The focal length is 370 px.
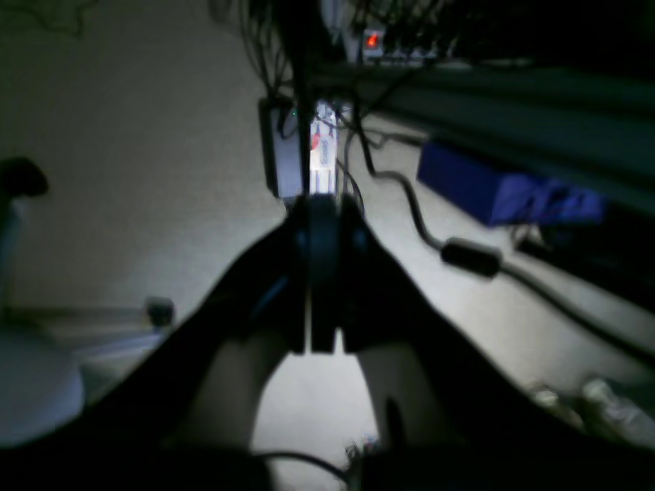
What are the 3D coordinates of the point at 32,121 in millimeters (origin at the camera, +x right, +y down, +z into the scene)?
(-596, -252, 740)

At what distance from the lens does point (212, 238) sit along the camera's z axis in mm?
920

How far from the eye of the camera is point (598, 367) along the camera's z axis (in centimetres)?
152.0

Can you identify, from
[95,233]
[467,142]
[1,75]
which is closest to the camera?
[467,142]

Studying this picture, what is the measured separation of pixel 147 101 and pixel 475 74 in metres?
0.708

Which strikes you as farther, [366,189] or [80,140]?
[366,189]

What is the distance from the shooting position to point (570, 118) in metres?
0.207

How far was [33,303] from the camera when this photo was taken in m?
0.885

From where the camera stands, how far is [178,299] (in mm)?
964

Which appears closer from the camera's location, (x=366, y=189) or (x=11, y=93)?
(x=11, y=93)

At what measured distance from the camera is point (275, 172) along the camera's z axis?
0.841m

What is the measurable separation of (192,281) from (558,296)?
122.0cm

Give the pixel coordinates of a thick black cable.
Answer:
[474, 260]

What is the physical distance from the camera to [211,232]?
2.999 ft

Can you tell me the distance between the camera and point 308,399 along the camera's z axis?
3.951 ft

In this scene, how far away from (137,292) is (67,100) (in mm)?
457

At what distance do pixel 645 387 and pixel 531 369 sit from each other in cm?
66.5

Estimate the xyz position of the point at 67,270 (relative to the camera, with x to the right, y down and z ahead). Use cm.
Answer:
(-61.9, 5.9, 87.2)
